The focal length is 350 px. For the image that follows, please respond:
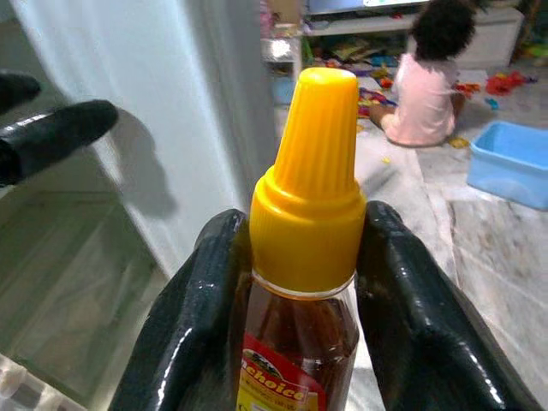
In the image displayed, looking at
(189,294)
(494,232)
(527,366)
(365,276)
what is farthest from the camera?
(494,232)

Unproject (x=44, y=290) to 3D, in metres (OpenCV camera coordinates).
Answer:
(-0.356, 0.140, 0.530)

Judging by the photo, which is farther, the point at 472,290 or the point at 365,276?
the point at 472,290

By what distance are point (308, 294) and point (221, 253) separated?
27mm

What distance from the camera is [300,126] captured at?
2.67 inches

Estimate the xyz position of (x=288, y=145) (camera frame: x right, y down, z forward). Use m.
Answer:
(0.003, -0.011, 0.071)

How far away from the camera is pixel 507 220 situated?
111.9 cm

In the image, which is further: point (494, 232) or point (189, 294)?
point (494, 232)

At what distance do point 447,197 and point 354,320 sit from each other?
1.284 metres

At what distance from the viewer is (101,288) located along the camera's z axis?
66.2 cm

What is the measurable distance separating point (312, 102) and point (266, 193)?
2.3 cm

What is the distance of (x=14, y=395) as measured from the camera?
1.291 ft

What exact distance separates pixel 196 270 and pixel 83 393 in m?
0.717

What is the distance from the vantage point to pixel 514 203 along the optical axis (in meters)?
1.172

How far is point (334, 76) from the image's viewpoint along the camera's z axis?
6.6 centimetres

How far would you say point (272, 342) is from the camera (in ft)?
0.301

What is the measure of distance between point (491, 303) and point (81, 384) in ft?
3.210

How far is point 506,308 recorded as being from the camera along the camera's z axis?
2.970 ft

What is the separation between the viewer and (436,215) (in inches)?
46.25

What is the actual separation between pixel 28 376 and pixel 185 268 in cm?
45.9

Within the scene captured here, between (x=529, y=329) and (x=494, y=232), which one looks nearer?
(x=529, y=329)

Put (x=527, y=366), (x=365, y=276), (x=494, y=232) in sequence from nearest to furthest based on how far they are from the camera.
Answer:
(x=365, y=276) → (x=527, y=366) → (x=494, y=232)

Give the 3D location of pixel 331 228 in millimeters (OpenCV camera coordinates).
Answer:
(12, 6, 74)
